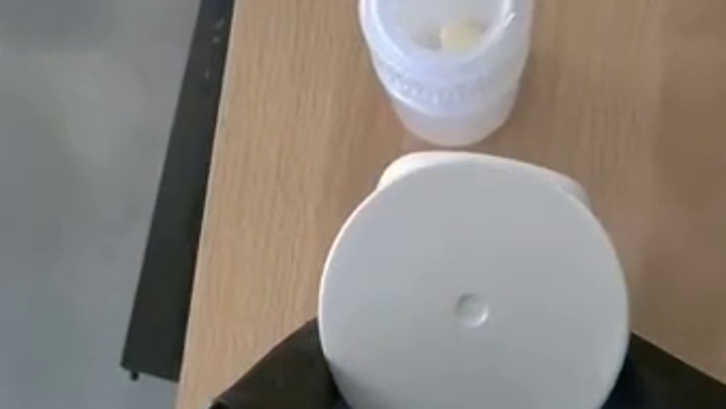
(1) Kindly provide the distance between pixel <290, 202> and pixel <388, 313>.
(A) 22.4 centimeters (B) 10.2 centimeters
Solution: B
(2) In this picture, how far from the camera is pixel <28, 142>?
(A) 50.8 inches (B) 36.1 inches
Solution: A
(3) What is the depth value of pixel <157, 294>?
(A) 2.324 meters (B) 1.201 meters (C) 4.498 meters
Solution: B
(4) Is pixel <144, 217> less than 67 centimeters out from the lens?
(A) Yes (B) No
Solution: B
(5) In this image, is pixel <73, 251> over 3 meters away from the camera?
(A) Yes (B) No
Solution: B
